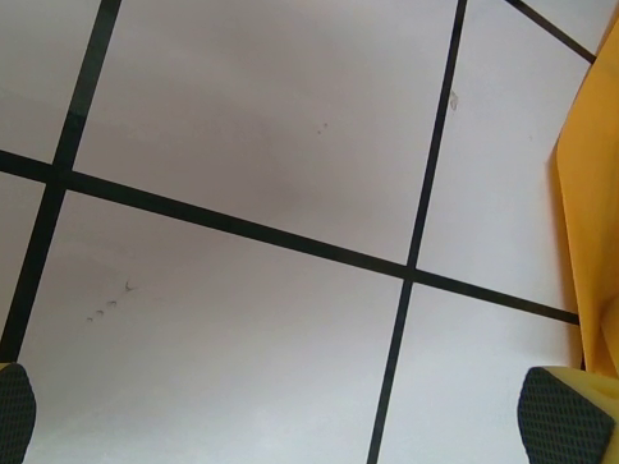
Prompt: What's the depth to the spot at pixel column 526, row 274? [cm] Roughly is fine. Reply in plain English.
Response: The distance from the camera to the spot at pixel column 526, row 274 comes out to 18 centimeters.

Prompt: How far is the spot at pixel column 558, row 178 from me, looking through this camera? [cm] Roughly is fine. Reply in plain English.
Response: The distance from the camera to the spot at pixel column 558, row 178 is 19 centimeters.

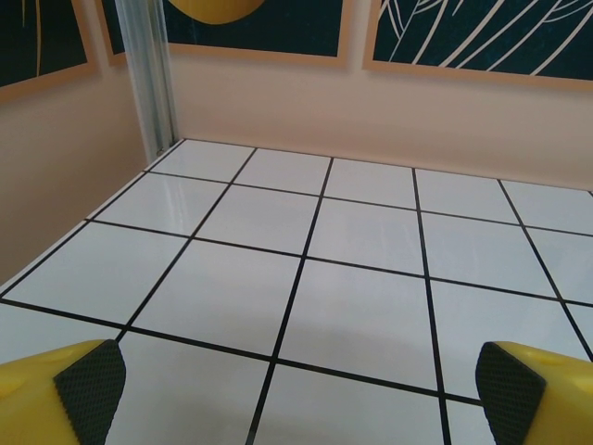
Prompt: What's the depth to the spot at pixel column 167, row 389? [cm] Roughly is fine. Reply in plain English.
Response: The distance from the camera to the spot at pixel column 167, row 389 comes out to 21 centimeters.

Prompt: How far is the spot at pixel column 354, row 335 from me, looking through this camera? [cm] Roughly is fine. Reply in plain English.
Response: The distance from the camera to the spot at pixel column 354, row 335 is 24 centimeters.

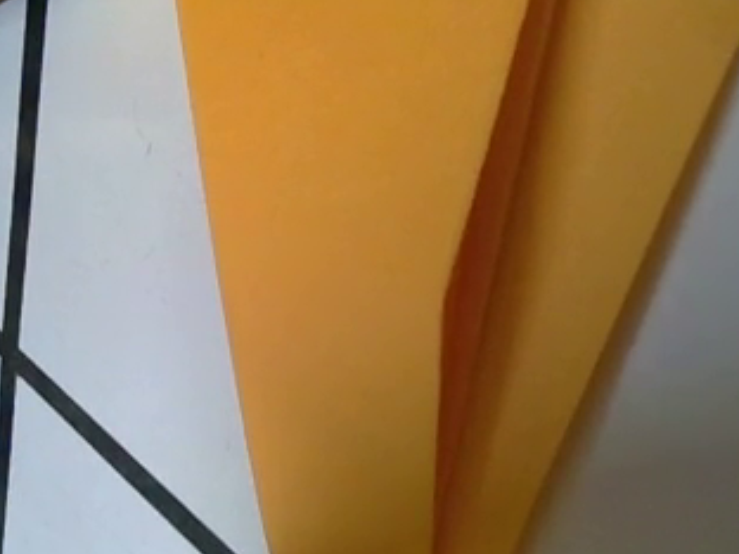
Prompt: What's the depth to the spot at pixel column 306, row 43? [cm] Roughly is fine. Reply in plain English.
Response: The distance from the camera to the spot at pixel column 306, row 43 comes out to 7 centimeters.

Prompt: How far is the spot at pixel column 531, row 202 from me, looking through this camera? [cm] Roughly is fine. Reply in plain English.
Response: The distance from the camera to the spot at pixel column 531, row 202 is 7 centimeters.

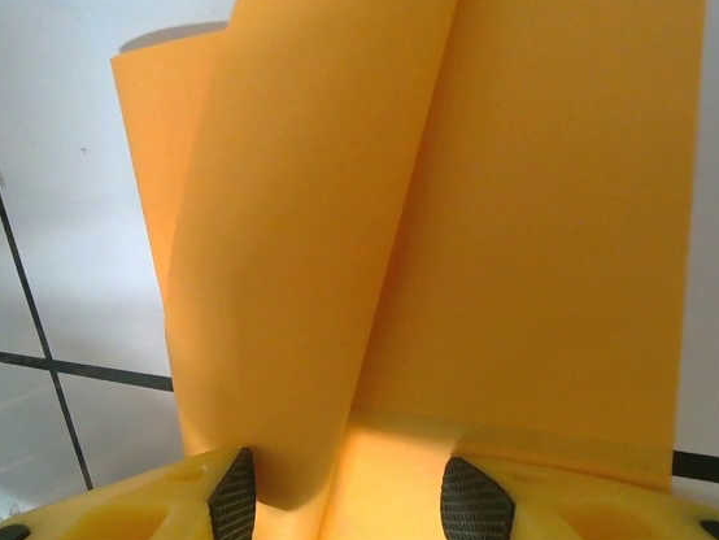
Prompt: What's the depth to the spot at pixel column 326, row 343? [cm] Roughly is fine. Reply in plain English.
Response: The distance from the camera to the spot at pixel column 326, row 343 comes out to 9 centimeters.

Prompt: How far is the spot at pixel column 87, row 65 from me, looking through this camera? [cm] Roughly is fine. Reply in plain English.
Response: The distance from the camera to the spot at pixel column 87, row 65 is 10 centimeters.

